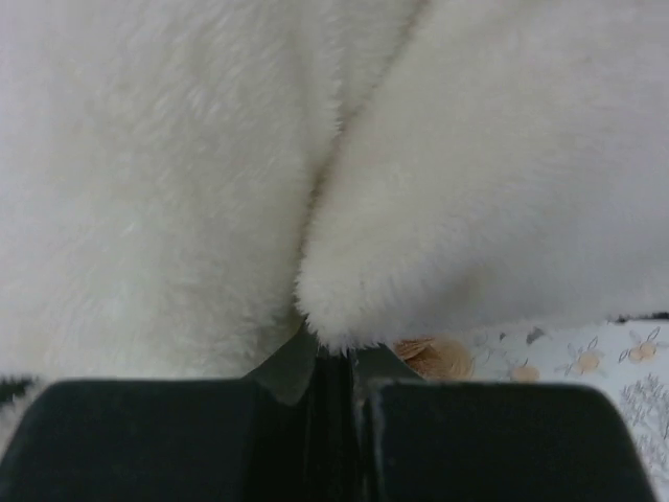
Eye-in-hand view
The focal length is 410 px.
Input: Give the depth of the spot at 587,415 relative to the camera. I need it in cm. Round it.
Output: 3 centimeters
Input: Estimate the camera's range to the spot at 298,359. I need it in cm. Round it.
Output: 9 centimeters
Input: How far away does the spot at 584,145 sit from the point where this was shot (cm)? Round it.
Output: 11 centimeters
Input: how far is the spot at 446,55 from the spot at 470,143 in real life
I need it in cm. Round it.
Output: 3 centimeters
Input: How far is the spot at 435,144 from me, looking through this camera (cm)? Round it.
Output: 12 centimeters
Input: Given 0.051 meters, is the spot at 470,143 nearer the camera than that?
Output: No
